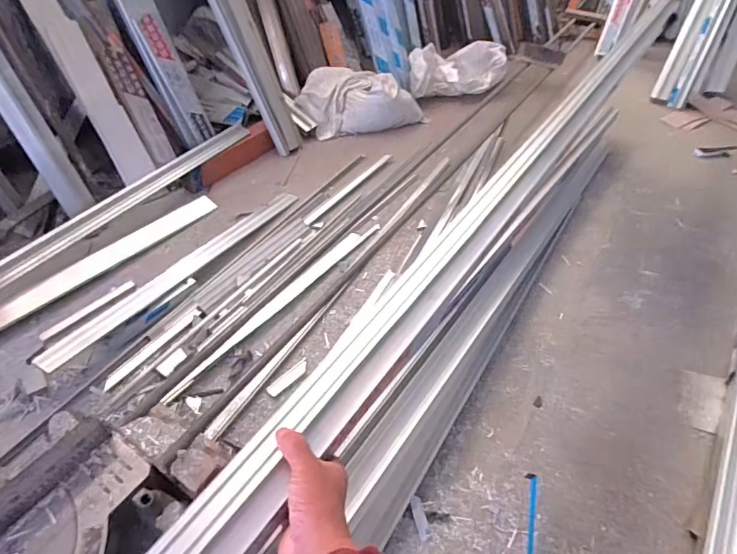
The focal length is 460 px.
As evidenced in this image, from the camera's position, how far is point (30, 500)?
2.216 ft

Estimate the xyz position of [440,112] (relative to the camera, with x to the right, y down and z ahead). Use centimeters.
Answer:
(29.5, -66.9, 186.8)

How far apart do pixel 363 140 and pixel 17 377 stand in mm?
1274

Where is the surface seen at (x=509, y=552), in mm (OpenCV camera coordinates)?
(237, 462, 770)

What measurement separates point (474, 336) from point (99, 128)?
126.4 centimetres

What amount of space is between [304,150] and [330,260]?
1.995 feet

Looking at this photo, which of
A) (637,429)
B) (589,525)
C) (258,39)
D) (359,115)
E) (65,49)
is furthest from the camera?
(359,115)

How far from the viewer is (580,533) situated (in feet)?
2.60

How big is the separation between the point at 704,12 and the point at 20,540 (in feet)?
8.51

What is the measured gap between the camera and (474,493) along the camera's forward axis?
2.741 ft

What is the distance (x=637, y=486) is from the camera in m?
0.85

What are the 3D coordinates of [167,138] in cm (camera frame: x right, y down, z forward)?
(-63.9, -44.1, 145.7)

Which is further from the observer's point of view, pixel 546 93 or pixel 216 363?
pixel 546 93

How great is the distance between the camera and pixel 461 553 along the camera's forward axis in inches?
30.24

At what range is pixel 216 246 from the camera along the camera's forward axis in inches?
49.27

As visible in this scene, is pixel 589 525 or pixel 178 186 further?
pixel 178 186

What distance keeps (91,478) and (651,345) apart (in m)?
1.15

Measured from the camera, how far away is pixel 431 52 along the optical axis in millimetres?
1880

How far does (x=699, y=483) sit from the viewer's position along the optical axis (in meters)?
0.85

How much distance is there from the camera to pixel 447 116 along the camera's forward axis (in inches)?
72.16

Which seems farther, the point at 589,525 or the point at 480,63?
the point at 480,63

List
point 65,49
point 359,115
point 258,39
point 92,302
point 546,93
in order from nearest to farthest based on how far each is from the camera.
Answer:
point 92,302 < point 65,49 < point 258,39 < point 359,115 < point 546,93

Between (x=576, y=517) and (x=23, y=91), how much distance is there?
155.2 cm
